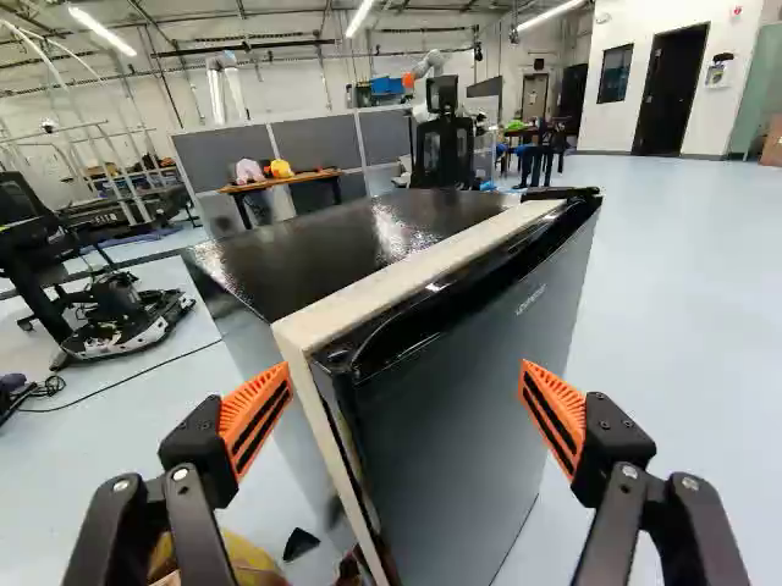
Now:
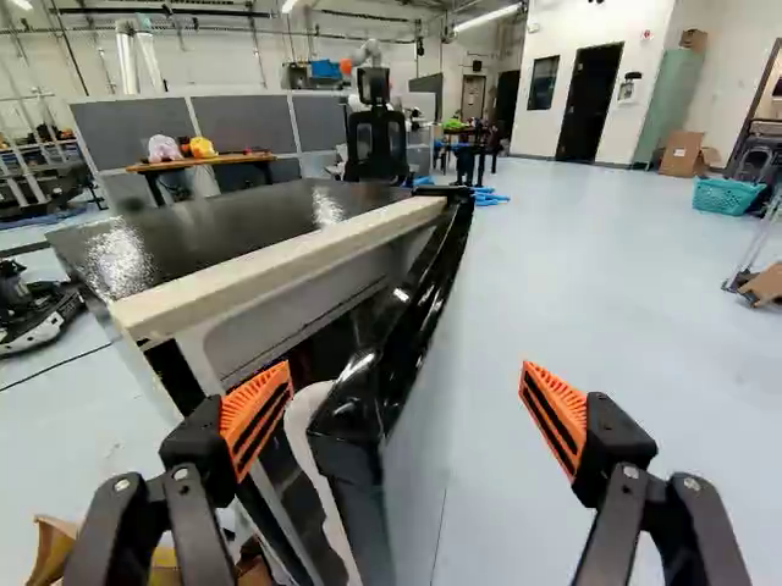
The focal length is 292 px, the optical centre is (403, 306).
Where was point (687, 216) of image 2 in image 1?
out of view
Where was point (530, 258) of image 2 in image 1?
[613, 263]
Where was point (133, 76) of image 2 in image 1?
[222, 107]
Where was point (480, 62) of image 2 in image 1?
[542, 60]
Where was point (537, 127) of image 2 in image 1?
[608, 121]
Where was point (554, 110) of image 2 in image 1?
[628, 101]
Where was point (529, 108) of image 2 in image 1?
[599, 101]
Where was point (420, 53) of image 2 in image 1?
[479, 58]
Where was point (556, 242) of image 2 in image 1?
[643, 245]
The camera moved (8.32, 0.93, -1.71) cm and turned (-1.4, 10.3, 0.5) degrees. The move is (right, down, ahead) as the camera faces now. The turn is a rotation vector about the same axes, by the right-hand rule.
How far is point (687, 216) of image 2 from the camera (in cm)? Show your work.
Match in image 1: out of view, so can't triangulate
Estimated depth ≈ 295.7 cm
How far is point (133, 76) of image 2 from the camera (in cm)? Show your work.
Match in image 1: (222, 107)
Lens distortion: too large to triangulate
Estimated depth ≈ 211.6 cm
